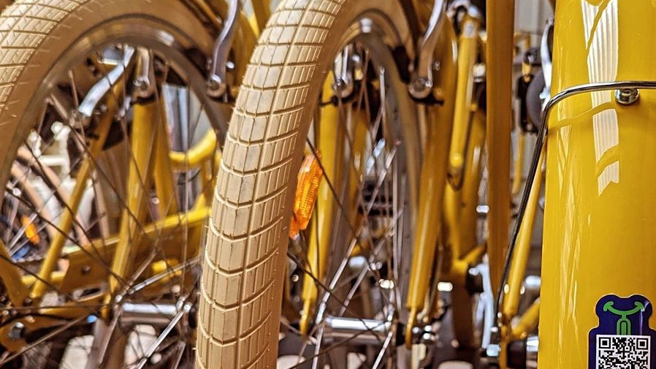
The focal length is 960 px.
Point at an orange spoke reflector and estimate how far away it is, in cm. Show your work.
Location: (305, 193)
Endpoints: (294, 238), (315, 154)
Span in pixels = sqrt((315 - 294)^2 + (238 - 154)^2) = 87 px
Real span: about 6.6 cm
Distance from the camera = focal length * real span / span in pixels = 960 * 6.6 / 87 = 72.8 cm
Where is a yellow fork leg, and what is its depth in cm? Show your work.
Location: (432, 181)
Endpoints: (410, 344), (448, 20)
Span in pixels = sqrt((448 - 410)^2 + (344 - 20)^2) = 326 px
Real span: about 31.5 cm
Distance from the camera = focal length * real span / span in pixels = 960 * 31.5 / 326 = 92.8 cm
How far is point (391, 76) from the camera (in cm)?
88.2
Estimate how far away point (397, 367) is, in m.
0.959
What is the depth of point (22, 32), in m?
0.685
